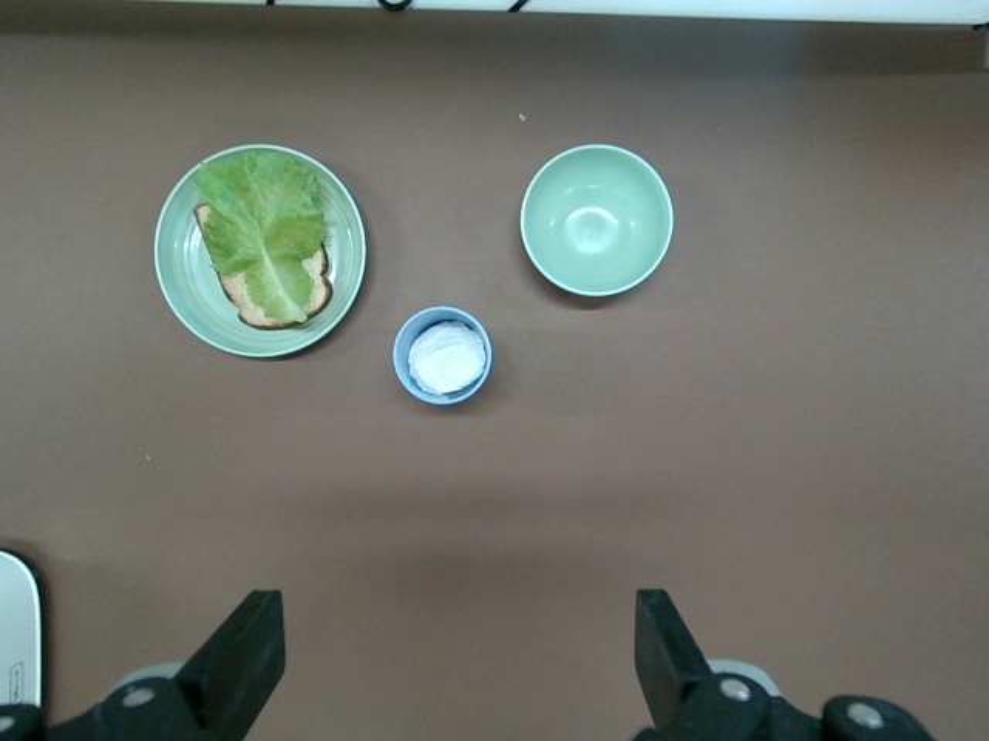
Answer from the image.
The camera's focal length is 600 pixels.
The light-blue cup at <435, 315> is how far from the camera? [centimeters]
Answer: 51.8
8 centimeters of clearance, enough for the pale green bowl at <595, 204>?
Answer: no
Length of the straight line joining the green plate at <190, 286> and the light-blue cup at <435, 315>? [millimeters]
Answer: 248
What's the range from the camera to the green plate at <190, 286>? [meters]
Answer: 0.570
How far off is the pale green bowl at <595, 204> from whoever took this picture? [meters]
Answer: 0.570
